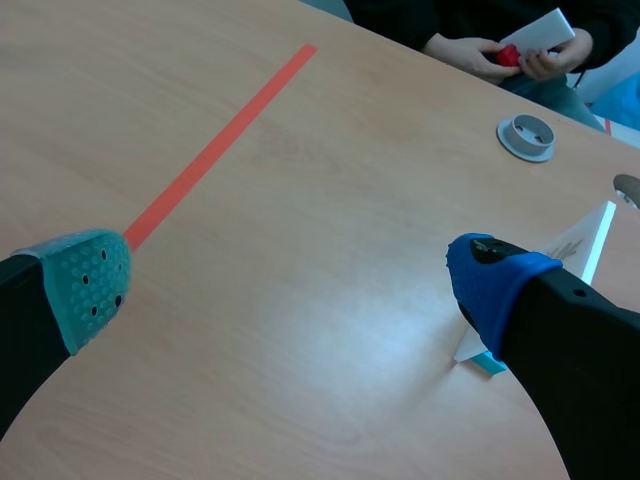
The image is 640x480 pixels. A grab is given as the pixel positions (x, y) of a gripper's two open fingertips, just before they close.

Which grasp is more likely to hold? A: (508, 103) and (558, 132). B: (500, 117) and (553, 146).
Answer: B

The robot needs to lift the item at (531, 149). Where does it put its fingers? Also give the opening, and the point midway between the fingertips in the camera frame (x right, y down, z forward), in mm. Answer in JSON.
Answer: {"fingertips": [[496, 118], [552, 155]], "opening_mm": 89, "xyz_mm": [268, -137, 527]}

